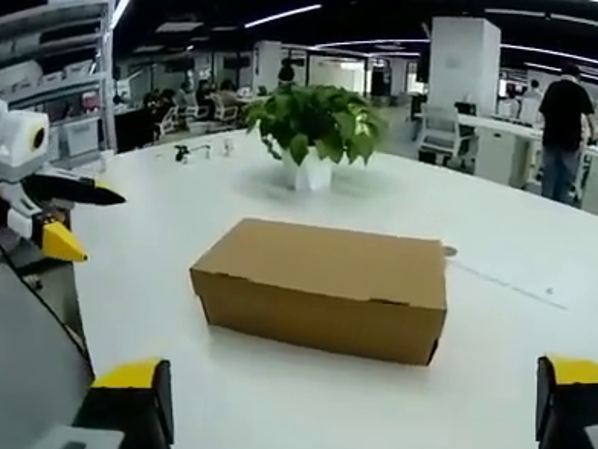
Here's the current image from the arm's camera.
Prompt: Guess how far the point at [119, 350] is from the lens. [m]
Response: 0.358 m

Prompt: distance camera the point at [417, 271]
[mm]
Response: 350 mm

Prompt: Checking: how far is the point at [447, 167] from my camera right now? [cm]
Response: 328.0 cm

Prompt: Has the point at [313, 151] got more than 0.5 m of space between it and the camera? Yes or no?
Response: yes

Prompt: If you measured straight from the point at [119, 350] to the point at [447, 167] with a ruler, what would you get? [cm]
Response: 357.5 cm

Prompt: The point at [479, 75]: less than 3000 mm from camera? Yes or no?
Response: no

